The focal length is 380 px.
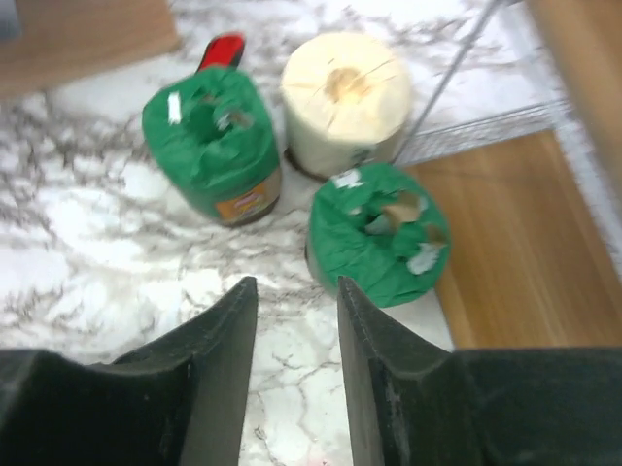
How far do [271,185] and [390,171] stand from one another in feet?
0.40

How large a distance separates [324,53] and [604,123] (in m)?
0.23

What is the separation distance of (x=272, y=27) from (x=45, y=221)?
13.60 inches

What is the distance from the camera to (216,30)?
465mm

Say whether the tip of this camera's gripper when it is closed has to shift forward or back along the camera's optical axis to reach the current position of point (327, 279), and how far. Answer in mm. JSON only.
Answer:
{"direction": "forward", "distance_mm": 154}

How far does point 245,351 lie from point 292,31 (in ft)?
1.47

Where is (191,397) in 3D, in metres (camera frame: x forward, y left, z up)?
(0.072, 0.023, -0.031)

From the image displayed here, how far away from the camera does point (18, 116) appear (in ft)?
1.43

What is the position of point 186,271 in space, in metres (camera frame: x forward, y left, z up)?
(0.401, 0.134, -0.038)

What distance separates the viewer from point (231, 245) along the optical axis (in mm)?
408

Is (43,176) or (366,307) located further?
(43,176)

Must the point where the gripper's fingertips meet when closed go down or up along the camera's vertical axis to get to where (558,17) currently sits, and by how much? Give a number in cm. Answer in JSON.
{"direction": "up", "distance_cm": 12.5}

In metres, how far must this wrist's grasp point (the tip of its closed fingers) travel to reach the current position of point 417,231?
0.17

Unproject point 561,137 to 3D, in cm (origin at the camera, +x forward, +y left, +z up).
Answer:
(42.9, -28.2, 11.1)

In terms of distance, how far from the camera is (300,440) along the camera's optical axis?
0.37 meters

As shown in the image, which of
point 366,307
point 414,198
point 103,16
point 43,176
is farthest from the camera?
point 103,16

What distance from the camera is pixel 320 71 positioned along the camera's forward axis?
0.33m

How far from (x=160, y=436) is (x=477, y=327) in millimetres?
377

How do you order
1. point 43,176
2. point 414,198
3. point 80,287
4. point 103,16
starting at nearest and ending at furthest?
1. point 414,198
2. point 80,287
3. point 43,176
4. point 103,16

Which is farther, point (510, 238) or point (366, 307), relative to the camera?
point (510, 238)

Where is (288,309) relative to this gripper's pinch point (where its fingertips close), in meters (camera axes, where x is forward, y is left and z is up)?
(0.245, 0.020, -0.057)

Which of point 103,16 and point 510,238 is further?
point 103,16

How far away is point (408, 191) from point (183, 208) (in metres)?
0.25

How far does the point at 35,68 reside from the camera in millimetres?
436

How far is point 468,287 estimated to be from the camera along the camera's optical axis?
0.39 metres

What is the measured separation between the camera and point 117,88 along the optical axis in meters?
0.45

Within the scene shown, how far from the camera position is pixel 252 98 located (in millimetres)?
313
